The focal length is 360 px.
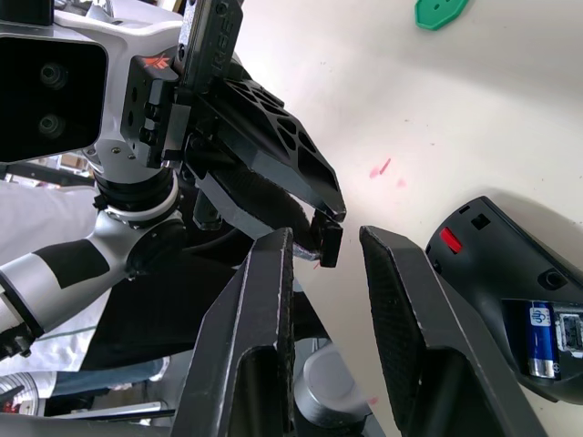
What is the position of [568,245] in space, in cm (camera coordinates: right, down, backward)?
(13.5, 1.6, -17.3)

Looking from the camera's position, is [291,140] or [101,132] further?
[101,132]

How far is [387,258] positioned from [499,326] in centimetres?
12.8

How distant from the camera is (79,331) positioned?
2.177ft

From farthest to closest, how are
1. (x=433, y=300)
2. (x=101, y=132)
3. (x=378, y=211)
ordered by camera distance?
(x=378, y=211), (x=101, y=132), (x=433, y=300)

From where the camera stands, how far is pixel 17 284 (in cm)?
27.8

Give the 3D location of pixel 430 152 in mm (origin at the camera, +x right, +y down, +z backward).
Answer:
(94, -42, -246)

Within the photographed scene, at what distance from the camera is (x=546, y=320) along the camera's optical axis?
6.40 inches

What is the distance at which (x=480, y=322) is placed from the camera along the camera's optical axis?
0.063 metres

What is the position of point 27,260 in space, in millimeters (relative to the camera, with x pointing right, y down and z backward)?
(-218, 39, -288)

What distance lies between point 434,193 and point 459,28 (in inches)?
4.68

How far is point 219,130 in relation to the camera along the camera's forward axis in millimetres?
134

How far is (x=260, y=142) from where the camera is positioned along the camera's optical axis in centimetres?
12.0

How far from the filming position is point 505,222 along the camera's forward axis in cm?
17.8

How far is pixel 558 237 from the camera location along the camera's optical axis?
17.6 cm

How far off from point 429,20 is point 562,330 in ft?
0.746

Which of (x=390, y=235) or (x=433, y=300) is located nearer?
(x=433, y=300)

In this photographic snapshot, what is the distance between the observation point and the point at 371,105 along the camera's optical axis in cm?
30.1

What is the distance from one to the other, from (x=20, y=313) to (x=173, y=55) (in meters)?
0.257

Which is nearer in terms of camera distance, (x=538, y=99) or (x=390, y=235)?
(x=390, y=235)

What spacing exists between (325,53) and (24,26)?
303mm

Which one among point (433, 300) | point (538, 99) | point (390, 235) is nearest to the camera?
point (433, 300)

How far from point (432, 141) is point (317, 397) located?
328 mm
